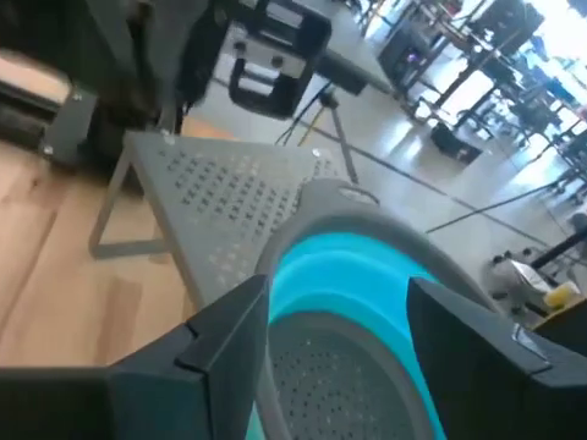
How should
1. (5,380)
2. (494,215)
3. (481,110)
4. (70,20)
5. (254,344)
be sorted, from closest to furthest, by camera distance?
(5,380), (254,344), (70,20), (494,215), (481,110)

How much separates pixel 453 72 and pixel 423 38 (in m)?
0.493

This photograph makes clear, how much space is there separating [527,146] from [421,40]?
5.841 ft

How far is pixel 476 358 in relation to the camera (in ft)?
0.226

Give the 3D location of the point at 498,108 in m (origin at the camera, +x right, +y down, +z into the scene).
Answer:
(2.277, -1.241, 4.304)

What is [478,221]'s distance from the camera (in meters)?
3.362

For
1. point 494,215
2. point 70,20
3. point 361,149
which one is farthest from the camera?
point 494,215

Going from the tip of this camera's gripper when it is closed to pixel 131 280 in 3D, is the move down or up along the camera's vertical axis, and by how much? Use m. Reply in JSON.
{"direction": "down", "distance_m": 0.040}

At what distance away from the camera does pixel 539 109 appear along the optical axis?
4.227m

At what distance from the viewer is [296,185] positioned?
368 millimetres

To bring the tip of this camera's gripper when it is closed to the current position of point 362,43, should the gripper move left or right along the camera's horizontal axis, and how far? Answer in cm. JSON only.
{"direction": "right", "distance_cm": 14.9}

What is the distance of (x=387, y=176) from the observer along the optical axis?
3.008 metres

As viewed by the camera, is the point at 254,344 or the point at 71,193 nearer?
the point at 254,344

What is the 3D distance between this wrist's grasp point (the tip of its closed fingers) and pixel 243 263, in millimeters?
171

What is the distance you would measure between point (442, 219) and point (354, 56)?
2.487 meters

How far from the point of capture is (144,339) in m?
0.363

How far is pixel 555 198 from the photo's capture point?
4.530 m

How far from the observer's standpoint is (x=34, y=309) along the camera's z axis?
331 mm

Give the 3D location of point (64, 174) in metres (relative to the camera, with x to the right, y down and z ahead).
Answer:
(-0.244, -0.049, 0.431)

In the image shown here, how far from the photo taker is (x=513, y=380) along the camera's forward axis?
5.9cm

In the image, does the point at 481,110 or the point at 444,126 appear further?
the point at 481,110

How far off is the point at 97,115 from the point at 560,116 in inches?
196.69

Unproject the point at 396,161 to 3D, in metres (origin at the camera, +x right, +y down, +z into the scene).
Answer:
(0.851, -0.476, 3.234)

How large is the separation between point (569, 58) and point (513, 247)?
7.512 feet

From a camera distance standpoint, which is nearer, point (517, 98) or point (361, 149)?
point (361, 149)

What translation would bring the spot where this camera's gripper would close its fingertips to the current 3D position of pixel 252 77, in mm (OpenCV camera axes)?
(-35, -91, 94)

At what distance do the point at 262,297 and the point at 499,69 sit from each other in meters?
4.788
